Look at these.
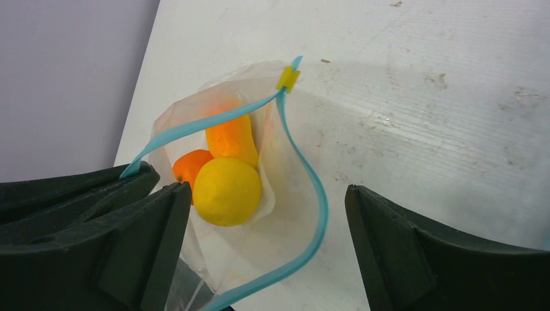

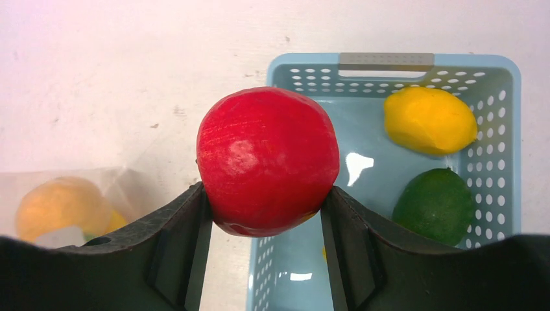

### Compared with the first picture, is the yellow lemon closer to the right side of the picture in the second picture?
Yes

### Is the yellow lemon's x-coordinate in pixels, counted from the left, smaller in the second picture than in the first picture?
No

